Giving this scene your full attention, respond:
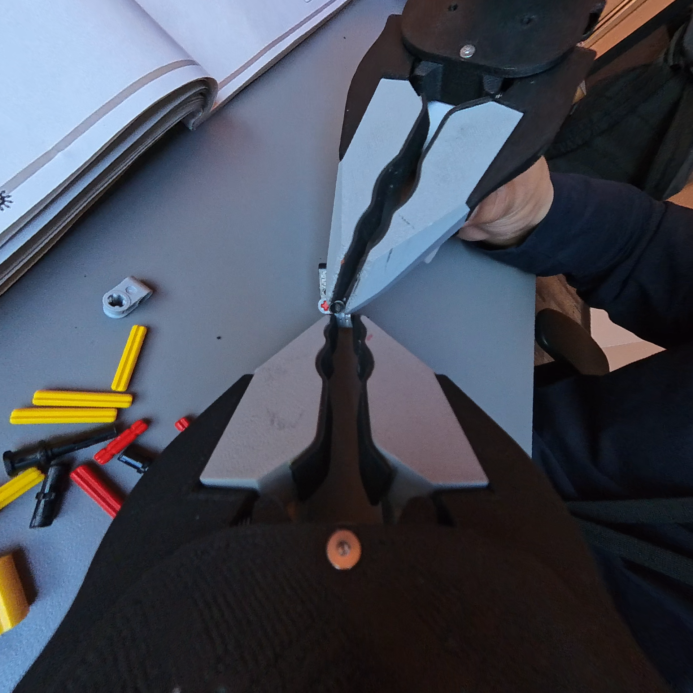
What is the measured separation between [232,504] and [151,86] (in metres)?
0.14

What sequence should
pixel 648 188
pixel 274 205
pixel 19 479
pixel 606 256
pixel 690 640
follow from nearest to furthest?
pixel 19 479
pixel 274 205
pixel 690 640
pixel 606 256
pixel 648 188

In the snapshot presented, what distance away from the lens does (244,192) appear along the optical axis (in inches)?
5.71

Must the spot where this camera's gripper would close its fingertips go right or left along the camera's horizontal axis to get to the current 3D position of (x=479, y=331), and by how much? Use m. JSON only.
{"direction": "right", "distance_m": 0.114}

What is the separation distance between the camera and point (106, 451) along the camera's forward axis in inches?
3.60

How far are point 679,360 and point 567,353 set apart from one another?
0.17 meters

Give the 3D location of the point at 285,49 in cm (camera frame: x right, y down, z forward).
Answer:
(-3.7, -18.1, 17.7)

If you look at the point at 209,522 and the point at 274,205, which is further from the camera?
the point at 274,205

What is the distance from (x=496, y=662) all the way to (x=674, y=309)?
40.4 cm

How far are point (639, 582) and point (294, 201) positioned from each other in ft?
1.11

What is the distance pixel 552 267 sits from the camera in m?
0.30

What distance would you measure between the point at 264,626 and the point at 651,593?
0.964 feet

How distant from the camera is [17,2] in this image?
86 millimetres

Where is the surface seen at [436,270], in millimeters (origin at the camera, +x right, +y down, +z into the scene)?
(71, -60, 231)

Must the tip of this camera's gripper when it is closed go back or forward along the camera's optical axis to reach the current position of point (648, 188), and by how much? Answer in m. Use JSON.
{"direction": "forward", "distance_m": 0.714}

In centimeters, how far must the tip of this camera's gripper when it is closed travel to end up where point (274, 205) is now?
7.1

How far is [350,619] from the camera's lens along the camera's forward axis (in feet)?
0.14

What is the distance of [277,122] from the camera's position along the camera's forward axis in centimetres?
16.8

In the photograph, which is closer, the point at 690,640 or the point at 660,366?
the point at 690,640

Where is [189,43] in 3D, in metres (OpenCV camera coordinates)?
(-0.076, -0.147, 0.141)

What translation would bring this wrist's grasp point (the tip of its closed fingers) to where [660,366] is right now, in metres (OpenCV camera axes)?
(0.292, 0.034, 0.118)

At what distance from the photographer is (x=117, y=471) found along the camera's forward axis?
0.310 feet

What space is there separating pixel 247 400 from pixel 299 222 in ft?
0.37

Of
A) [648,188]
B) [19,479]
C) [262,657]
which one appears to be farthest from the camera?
[648,188]

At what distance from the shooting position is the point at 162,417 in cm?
10.5

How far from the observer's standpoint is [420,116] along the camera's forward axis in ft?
0.40

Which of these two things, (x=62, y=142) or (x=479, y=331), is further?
(x=479, y=331)
